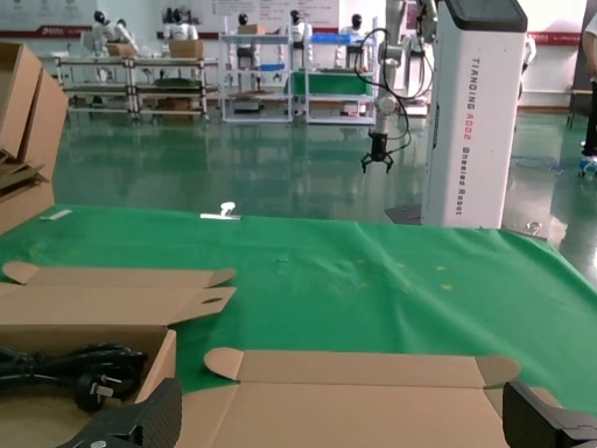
Next, the distance between the point at (185, 48) and the lid at (302, 426).

~5.66 m

Which is nearer to us in this shot, the point at (185, 48) or the lid at (302, 426)?

the lid at (302, 426)

the point at (567, 240) vs the point at (401, 289), which is further away

the point at (567, 240)

How far from the point at (567, 240) is the point at (494, 116)?

~1.36 m

